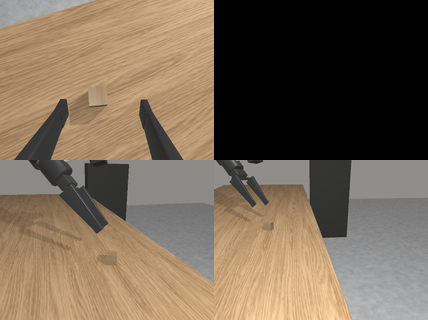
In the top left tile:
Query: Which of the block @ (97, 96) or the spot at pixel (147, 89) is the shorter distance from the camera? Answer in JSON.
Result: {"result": "block @ (97, 96)"}
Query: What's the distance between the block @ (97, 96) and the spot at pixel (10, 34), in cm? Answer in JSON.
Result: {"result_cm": 20.6}
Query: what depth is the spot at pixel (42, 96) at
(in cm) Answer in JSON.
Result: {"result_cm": 23.6}
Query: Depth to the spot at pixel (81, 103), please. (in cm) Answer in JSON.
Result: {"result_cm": 24.0}
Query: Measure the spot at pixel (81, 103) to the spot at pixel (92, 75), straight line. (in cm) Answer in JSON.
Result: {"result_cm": 5.4}
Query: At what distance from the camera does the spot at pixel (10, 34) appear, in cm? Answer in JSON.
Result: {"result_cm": 26.1}
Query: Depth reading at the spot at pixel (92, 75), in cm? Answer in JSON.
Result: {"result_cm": 25.6}
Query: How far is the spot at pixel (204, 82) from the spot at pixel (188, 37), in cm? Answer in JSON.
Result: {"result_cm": 10.4}
